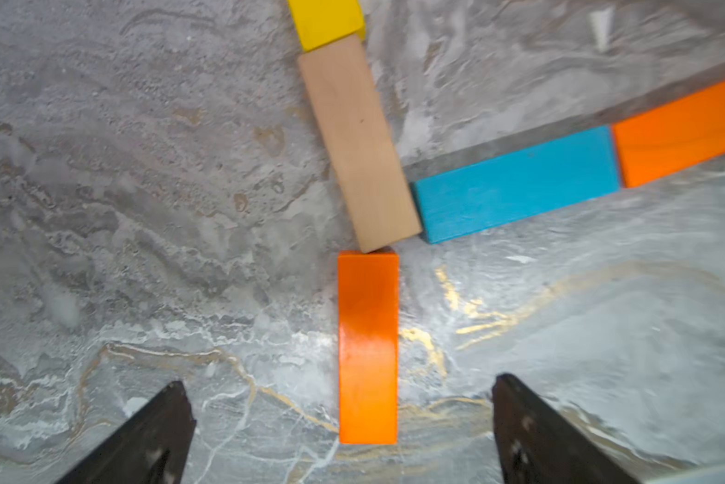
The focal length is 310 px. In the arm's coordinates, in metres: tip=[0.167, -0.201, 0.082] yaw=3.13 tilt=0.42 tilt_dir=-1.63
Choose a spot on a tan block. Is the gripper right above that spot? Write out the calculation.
Tan block: at (356, 141)
Where the gripper would land: (339, 322)
Gap right in the picture ≈ 0.007 m
Gap up in the picture ≈ 0.077 m
Picture right, in the arm's axes = (cos(yaw), sin(yaw)) = (cos(3.13), sin(3.13)) = (-1.000, 0.012)
Picture up, in the arm's axes = (-sin(yaw), cos(yaw)) = (-0.012, -1.000)
Move = gap right * picture right + gap up * picture up = 0.007 * (-1.000, 0.012) + 0.077 * (-0.012, -1.000) = (-0.008, -0.077) m
New position = tip + move = (0.167, -0.201) + (-0.008, -0.077) = (0.159, -0.278) m
Distance to move = sqrt((-0.008)^2 + (-0.077)^2) = 0.077 m
Lined up (within 0.02 m)? 0.077 >= 0.02, so no
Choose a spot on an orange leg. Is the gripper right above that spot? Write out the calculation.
Orange leg: at (368, 347)
Where the gripper would land: (339, 322)
Gap right in the picture ≈ 0.013 m
Gap up in the picture ≈ -0.012 m
Picture right, in the arm's axes = (cos(yaw), sin(yaw)) = (cos(3.13), sin(3.13)) = (-1.000, 0.012)
Picture up, in the arm's axes = (-sin(yaw), cos(yaw)) = (-0.012, -1.000)
Move = gap right * picture right + gap up * picture up = 0.013 * (-1.000, 0.012) + (-0.012) * (-0.012, -1.000) = (-0.013, 0.012) m
New position = tip + move = (0.167, -0.201) + (-0.013, 0.012) = (0.154, -0.189) m
Distance to move = sqrt((-0.013)^2 + 0.012^2) = 0.018 m
Lined up (within 0.02 m)? 0.018 < 0.02, so yes
